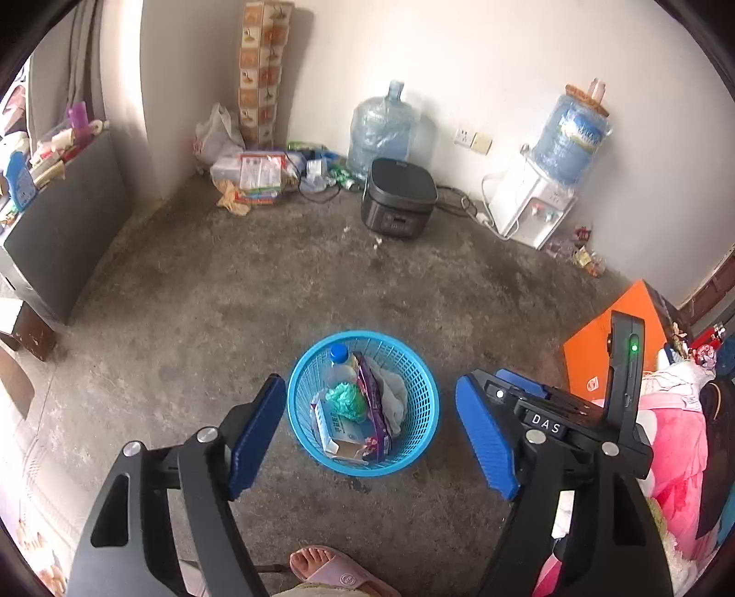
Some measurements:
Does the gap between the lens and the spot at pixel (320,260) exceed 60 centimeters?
yes
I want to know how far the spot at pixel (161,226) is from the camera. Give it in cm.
It's roughly 81.1 centimeters from the lens.
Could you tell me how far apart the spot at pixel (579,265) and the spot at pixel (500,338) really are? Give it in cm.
Around 91.2 centimeters, point to point.
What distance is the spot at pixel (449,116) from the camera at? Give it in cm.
About 101.3 centimeters.
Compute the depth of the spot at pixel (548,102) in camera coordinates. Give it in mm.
Looks like 796 millimeters.
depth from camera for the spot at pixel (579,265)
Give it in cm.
About 124.5 centimeters.
